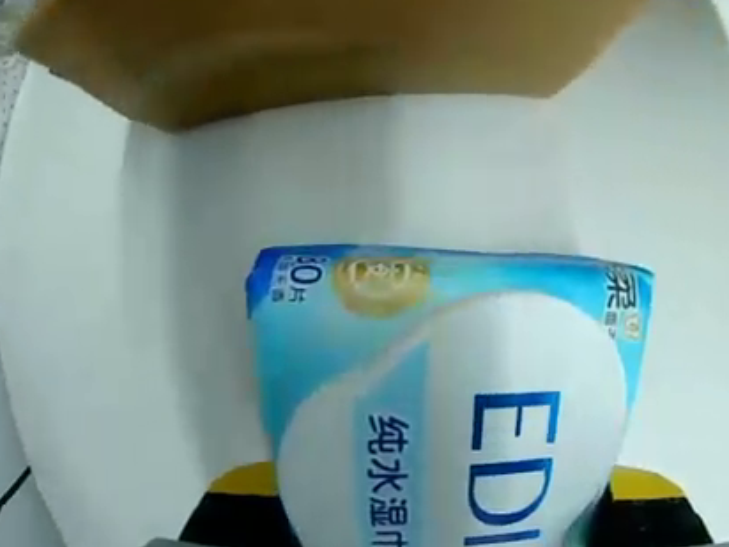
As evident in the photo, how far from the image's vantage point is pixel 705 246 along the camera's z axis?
10.5 cm

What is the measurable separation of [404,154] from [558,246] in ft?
0.20

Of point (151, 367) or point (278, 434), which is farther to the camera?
point (151, 367)

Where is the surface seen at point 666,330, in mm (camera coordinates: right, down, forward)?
(115, 21, 108)

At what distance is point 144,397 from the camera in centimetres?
13.8

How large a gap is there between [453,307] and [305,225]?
0.242 feet

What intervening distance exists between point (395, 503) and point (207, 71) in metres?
0.12

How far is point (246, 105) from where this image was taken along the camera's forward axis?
123mm

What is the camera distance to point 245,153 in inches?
5.11

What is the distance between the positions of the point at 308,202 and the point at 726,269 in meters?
0.17

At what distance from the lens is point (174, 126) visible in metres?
0.13

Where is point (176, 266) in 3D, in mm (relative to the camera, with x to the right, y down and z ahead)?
(-75, -4, 134)

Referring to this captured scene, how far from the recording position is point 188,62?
8.4 centimetres

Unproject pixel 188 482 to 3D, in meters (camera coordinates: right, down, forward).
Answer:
(-0.084, 0.090, 0.135)

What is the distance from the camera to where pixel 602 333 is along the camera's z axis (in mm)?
64

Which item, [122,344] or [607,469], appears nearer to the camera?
[607,469]

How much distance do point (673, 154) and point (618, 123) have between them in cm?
2.9

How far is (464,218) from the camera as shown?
119mm

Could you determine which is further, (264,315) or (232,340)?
(232,340)

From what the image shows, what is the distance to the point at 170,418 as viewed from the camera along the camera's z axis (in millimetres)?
135

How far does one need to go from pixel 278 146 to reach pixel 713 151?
18.4cm
